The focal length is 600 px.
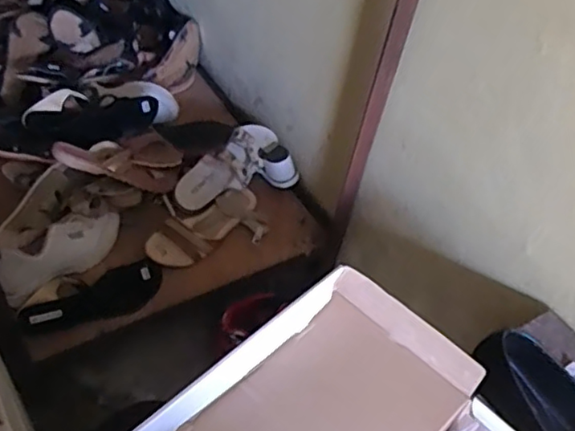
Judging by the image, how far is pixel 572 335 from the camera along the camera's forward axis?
71.6cm

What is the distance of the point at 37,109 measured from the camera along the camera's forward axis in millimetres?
1033

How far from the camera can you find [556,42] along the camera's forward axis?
2.174 ft

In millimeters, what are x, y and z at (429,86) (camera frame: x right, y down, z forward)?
(181, -164, 820)

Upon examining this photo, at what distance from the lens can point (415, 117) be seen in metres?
0.86

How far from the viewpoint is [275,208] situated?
1.16 m

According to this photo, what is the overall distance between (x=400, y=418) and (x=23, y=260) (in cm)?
63.5

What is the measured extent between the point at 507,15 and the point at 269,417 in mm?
507

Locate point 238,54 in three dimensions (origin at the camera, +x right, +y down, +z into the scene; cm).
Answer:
(-10.6, -32.5, 127.2)

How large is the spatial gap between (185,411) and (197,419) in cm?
2.1

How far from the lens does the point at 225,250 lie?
1083 millimetres

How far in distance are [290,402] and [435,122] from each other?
46.9 cm

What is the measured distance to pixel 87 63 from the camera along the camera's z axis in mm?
1260

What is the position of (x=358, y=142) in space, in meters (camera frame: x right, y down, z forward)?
(0.108, -0.110, 0.969)

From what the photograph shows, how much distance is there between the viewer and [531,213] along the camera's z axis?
2.457ft

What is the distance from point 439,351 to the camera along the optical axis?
21.98 inches
